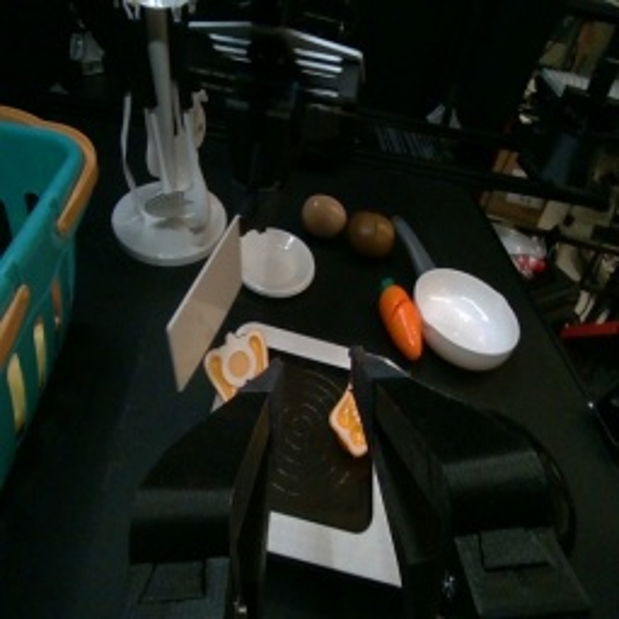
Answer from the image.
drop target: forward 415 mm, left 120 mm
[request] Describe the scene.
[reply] A dark gripper reaches over a black table with toy kitchen items on it. There is a toy stove with orange and white pieces near it, a toy carrot, a white pan, a small white dish and two brown round objects. A teal basket is on the left, and a white stand with utensils is at the back.
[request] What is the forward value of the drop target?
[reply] The forward value of the drop target is 415 mm.
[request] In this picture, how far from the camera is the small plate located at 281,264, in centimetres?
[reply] 48.5
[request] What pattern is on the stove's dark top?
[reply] The stove's dark top has a pattern of concentric rings.
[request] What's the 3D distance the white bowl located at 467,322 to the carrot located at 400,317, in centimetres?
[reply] 10.7
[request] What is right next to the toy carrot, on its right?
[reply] The white pan with a grey handle is just to the right of the toy carrot.
